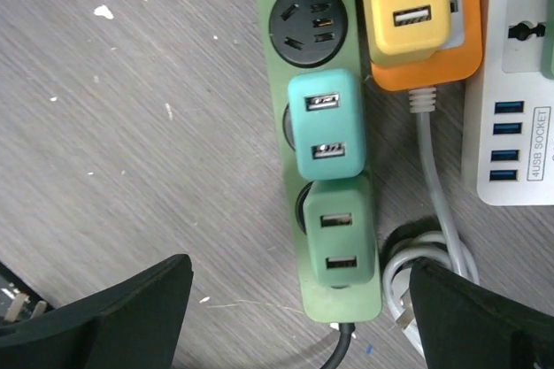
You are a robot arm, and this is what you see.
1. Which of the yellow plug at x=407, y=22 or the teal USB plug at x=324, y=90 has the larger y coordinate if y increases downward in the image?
the teal USB plug
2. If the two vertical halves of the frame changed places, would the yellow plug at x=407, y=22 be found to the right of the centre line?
no
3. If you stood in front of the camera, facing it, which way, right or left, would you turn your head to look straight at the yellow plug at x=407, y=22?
left
